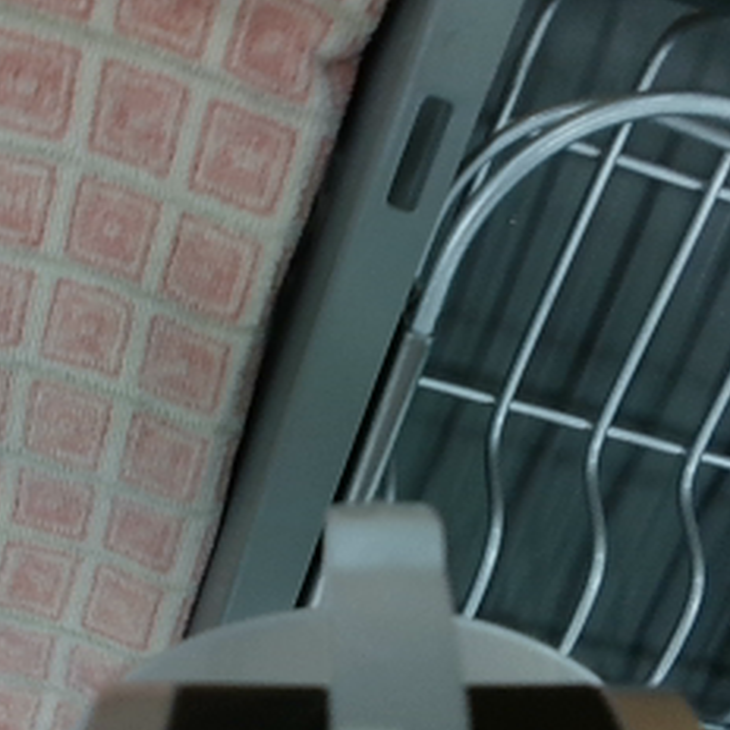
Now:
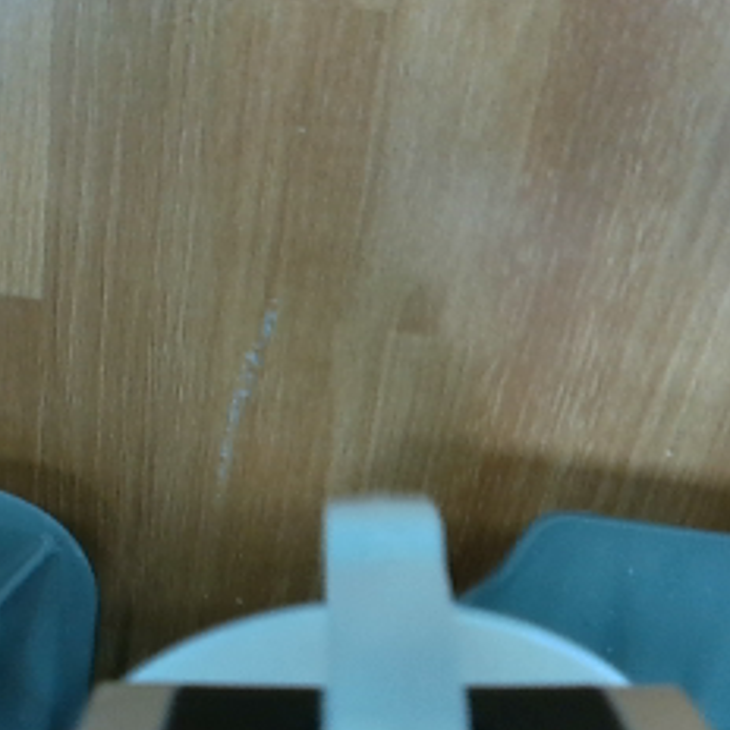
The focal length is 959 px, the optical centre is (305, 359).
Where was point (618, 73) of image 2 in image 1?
out of view
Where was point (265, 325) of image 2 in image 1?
out of view
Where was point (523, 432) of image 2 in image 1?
out of view
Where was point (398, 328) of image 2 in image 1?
out of view
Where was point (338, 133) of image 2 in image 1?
out of view
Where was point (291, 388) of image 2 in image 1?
out of view
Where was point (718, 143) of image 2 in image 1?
out of view
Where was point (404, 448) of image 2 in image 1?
out of view
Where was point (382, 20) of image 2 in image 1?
out of view
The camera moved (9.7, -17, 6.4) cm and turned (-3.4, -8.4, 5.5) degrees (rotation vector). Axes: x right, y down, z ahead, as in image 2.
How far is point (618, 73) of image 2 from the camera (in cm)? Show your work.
In image 1: out of view, so can't triangulate
Estimated depth ~ 16.1 cm
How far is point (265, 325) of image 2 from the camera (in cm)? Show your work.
In image 1: out of view, so can't triangulate
Estimated depth ~ 17.9 cm
